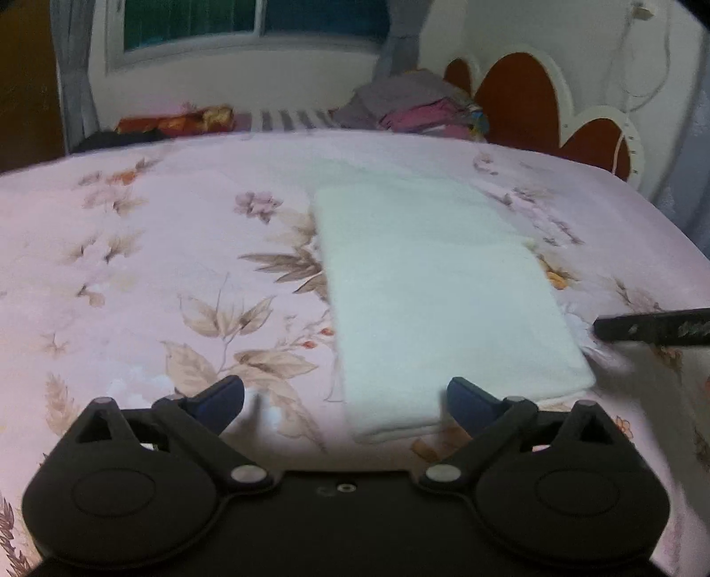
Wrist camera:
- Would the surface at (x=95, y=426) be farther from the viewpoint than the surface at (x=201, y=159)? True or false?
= False.
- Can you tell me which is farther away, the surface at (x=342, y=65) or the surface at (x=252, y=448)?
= surface at (x=342, y=65)
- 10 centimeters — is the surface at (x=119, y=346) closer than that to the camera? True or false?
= False.
